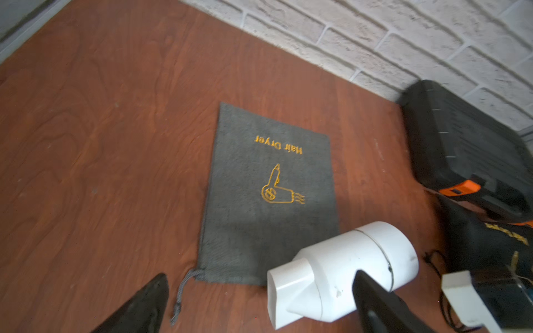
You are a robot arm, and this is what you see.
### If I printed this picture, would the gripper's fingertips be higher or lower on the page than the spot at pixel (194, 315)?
higher

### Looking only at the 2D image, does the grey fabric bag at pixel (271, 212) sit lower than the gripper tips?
no

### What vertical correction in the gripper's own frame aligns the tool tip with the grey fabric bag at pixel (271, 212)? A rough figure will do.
down 3 inches

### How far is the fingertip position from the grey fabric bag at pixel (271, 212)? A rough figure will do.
7 inches

